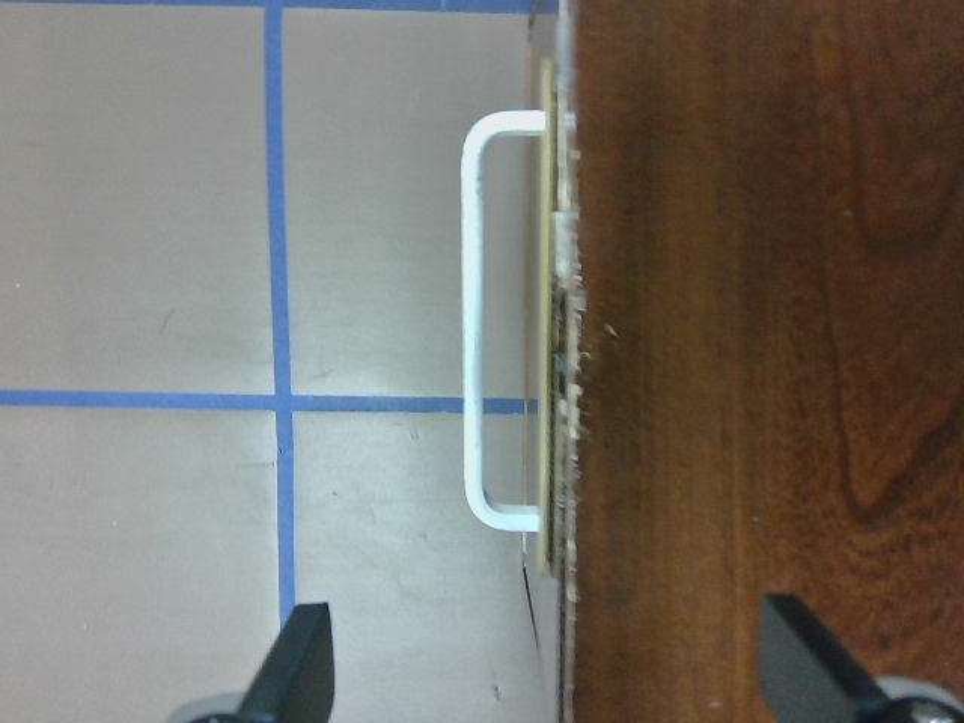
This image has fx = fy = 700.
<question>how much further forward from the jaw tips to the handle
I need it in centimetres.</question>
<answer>16.8</answer>
